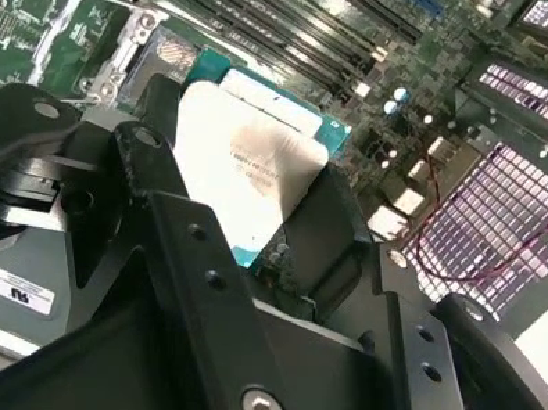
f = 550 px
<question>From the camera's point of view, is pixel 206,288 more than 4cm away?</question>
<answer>Yes</answer>
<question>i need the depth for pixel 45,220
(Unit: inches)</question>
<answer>4.1in</answer>
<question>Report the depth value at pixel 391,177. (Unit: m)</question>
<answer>0.364m</answer>
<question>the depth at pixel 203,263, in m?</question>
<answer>0.083m</answer>
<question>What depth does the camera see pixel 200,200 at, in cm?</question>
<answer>15.3cm</answer>
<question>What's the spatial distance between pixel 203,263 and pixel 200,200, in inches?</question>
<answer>2.8in</answer>
